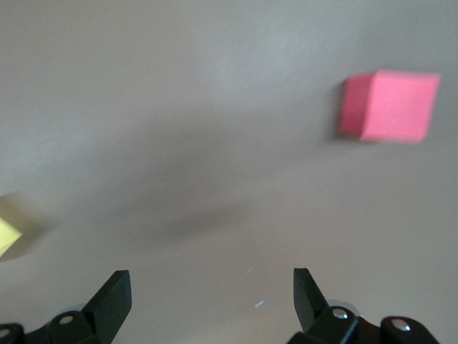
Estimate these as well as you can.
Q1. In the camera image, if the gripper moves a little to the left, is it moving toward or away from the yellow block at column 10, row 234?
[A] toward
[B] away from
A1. A

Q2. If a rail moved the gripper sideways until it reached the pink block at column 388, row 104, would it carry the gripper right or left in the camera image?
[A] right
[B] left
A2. A

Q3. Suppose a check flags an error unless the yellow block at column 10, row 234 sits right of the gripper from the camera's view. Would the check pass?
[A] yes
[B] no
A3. B

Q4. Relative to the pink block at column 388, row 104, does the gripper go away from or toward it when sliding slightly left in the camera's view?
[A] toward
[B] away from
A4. B

